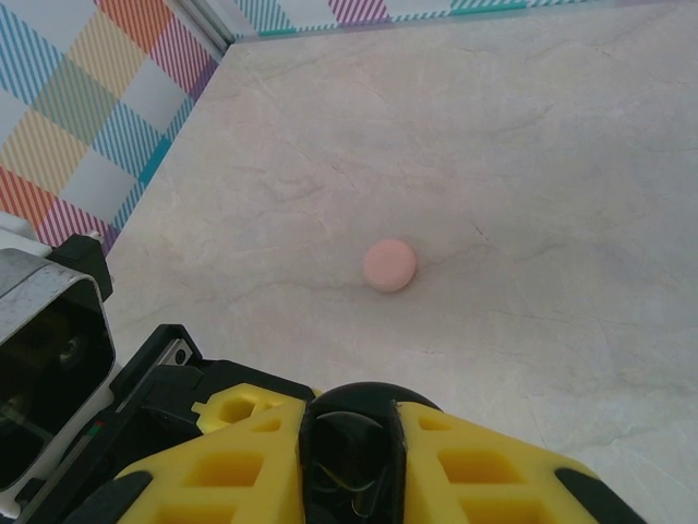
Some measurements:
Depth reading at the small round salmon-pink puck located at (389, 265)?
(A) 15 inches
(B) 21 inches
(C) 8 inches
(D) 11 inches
(A) 15 inches
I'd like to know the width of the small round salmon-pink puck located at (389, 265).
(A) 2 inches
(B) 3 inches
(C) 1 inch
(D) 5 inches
(A) 2 inches
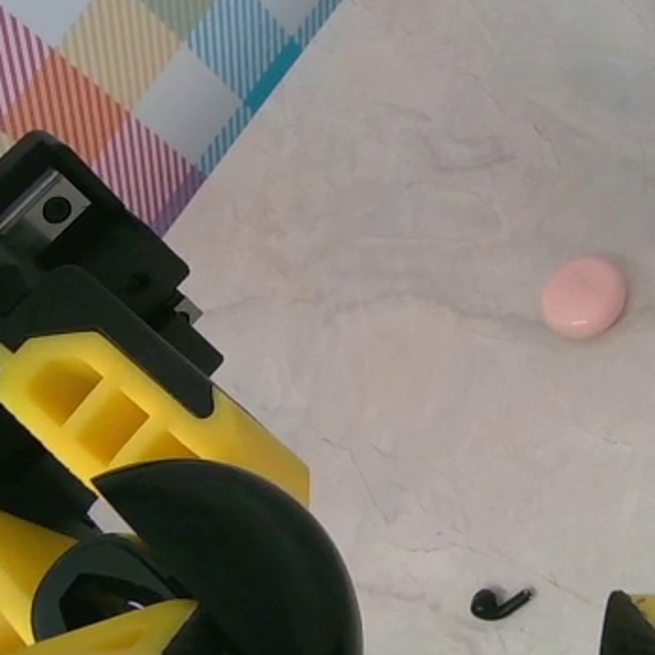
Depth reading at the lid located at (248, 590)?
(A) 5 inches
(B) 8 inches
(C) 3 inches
(C) 3 inches
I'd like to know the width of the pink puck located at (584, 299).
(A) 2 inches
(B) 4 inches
(A) 2 inches
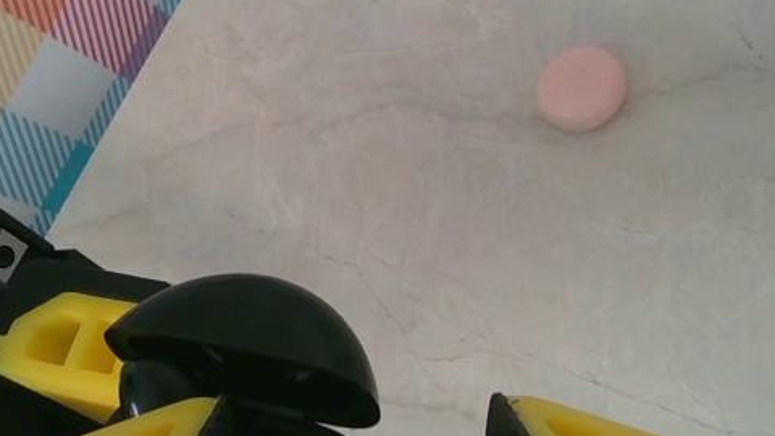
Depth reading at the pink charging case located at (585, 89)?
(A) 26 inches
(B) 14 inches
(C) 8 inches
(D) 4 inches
(B) 14 inches
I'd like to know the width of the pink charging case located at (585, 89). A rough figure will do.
2 inches
